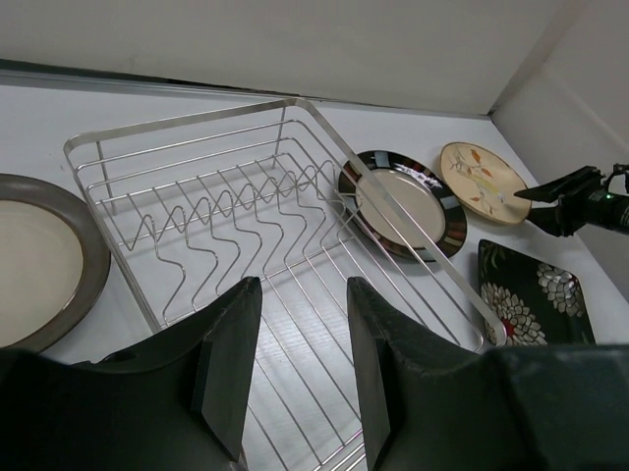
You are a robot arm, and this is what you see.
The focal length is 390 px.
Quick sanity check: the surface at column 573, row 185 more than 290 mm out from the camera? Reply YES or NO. YES.
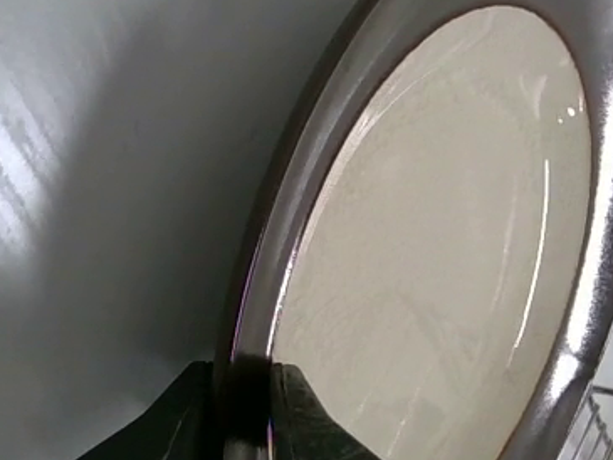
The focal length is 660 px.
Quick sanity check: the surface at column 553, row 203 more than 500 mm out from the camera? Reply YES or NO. NO.
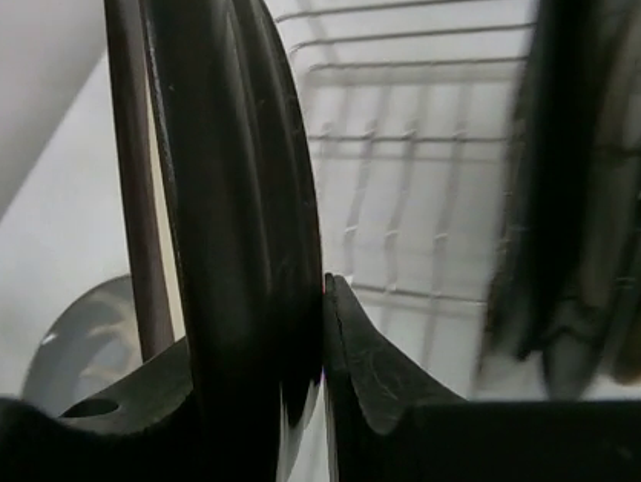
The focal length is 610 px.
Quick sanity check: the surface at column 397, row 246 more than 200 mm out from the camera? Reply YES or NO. YES.
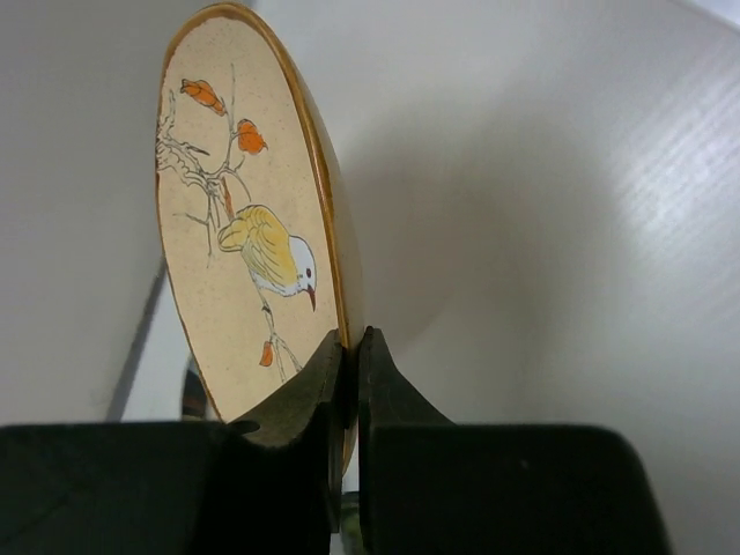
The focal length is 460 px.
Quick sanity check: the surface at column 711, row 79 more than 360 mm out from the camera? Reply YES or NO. NO.
